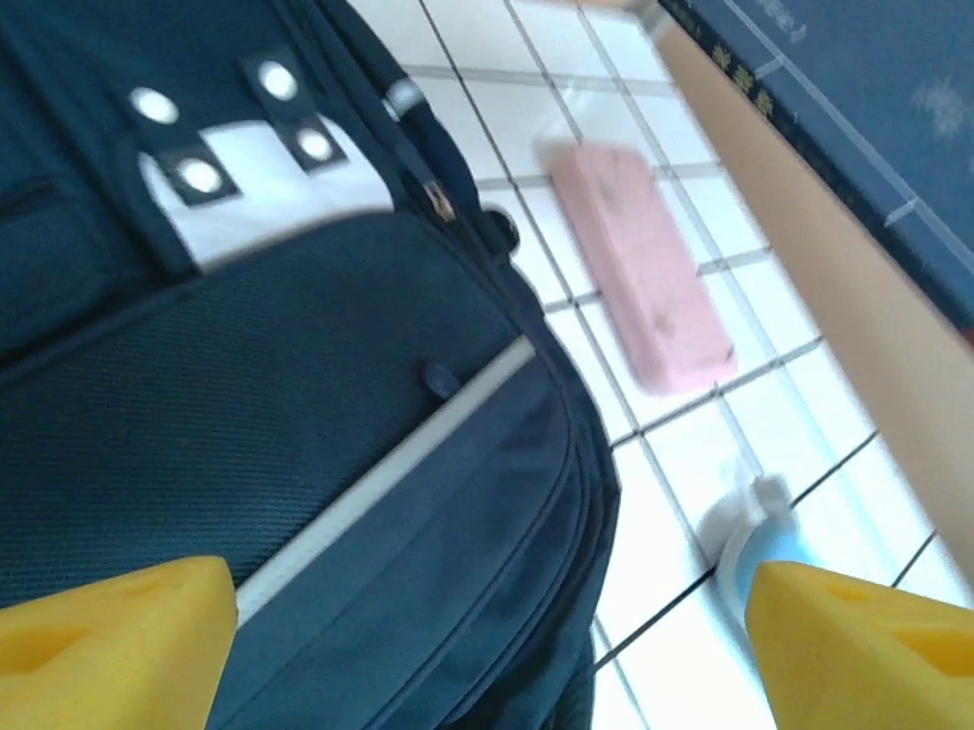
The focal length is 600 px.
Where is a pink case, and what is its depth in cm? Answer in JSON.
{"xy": [639, 266], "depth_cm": 42.6}
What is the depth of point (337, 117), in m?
0.296
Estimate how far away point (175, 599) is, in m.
0.078
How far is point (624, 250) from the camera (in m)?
0.426
